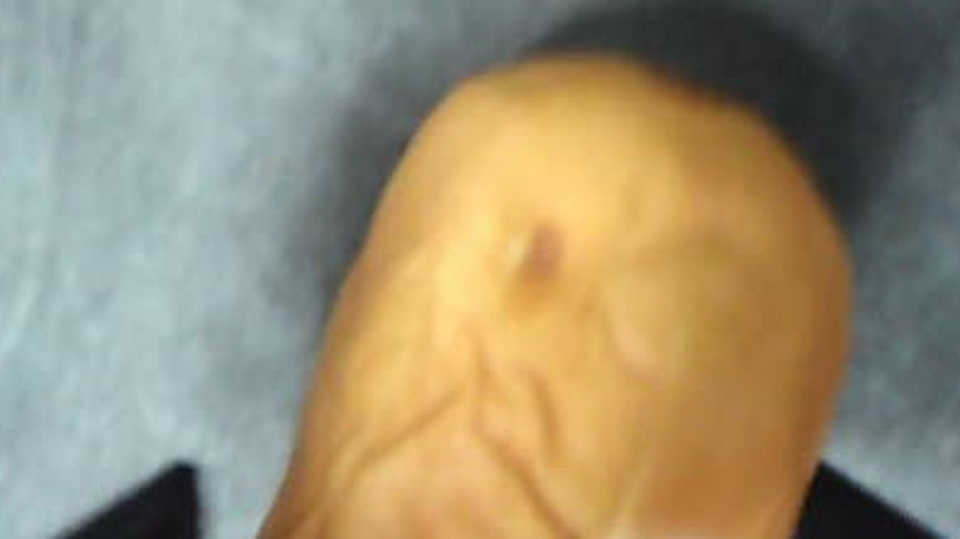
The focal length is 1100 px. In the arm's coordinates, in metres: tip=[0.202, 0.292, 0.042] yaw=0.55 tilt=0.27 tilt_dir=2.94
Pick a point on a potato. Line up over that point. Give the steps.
Potato: at (544, 503)
Spot straight below the gripper: (498, 494)
Gap right in the picture: about 0.009 m
Gap up in the picture: about 0.011 m
Picture right, in the arm's axes = (cos(yaw), sin(yaw)) = (cos(0.55), sin(0.55)) = (0.853, 0.523)
Picture up, in the arm's axes = (-sin(yaw), cos(yaw)) = (-0.523, 0.853)
Move = gap right * picture right + gap up * picture up = 0.009 * (0.853, 0.523) + 0.011 * (-0.523, 0.853) = (0.002, 0.014) m
New position = tip + move = (0.202, 0.292) + (0.002, 0.014) = (0.204, 0.306) m
Length of the move = sqrt(0.002^2 + 0.014^2) = 0.014 m
Lined up before the move (within 0.02 m)? 0.014 < 0.02, so yes
